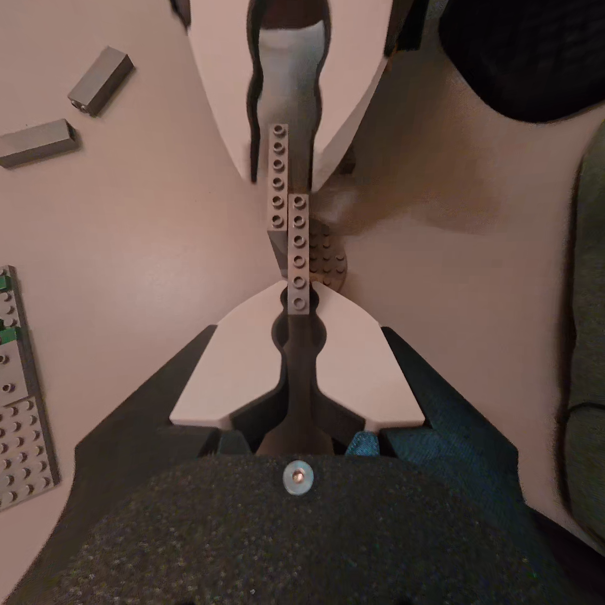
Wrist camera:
What's the length of the vector from the surface at (355,415) to the dark round studded plate at (327,258)?
~11.0 cm.

What's the length of the vector from the green cushion at (589,294) to the partial build at (19,425)?
~32.3 cm.

What's the length of the vector from the surface at (558,191) to the surface at (209,128)?
~24.5 cm.

What's the length of the vector from the surface at (389,579) to the surface at (505,186)?
~22.1 cm.

What's the length of the vector from the surface at (358,146) to the surface at (317,572)?
~20.7 cm.

